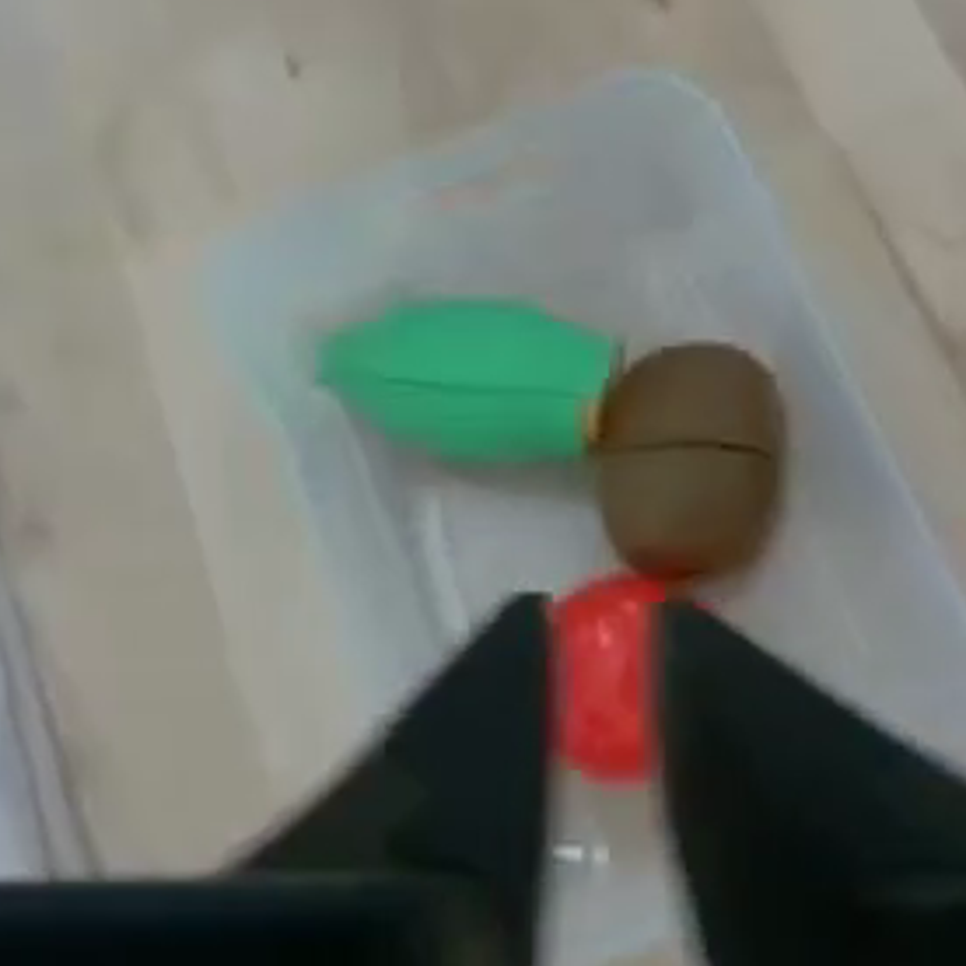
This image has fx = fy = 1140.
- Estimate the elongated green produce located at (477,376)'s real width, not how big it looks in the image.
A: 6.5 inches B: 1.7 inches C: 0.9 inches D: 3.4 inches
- B
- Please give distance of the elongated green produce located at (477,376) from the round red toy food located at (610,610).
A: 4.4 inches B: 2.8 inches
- B
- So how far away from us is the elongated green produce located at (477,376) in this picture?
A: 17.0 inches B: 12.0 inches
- B
